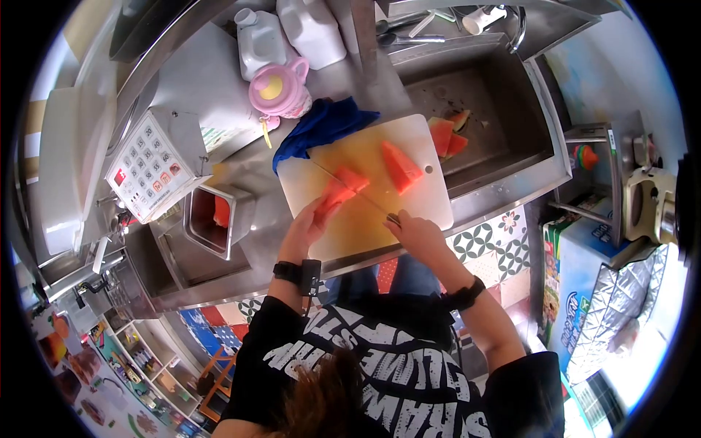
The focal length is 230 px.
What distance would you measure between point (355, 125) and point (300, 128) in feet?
0.42

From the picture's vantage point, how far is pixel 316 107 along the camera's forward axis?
479 millimetres

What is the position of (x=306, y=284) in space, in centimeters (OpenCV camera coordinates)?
(-8.6, 13.4, 38.6)

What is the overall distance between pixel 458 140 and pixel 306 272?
2.173ft

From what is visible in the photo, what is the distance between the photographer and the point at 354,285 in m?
0.61

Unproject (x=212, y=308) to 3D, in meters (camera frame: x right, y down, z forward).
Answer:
(-1.558, 1.083, 1.937)

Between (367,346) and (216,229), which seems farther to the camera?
(216,229)

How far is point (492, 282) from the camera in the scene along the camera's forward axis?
1.42 metres

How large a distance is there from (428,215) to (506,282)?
1515 mm

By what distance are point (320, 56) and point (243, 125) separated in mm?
226

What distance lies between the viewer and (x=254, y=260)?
2.061 ft

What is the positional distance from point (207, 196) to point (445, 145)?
0.78 m

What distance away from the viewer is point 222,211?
507 millimetres

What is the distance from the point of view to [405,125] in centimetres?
47.7

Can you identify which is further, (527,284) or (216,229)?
(527,284)

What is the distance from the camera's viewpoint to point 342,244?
586mm

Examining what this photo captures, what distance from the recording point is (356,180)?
45.6 centimetres

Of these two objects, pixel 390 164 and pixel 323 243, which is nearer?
pixel 390 164

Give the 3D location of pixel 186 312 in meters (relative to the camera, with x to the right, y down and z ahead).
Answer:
(-2.174, 1.333, 2.091)

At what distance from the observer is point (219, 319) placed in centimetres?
192.0

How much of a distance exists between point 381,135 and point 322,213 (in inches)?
8.60

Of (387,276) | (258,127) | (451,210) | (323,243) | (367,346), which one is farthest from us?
(387,276)

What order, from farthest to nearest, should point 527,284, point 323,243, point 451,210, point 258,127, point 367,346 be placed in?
point 527,284 > point 323,243 > point 451,210 > point 258,127 > point 367,346
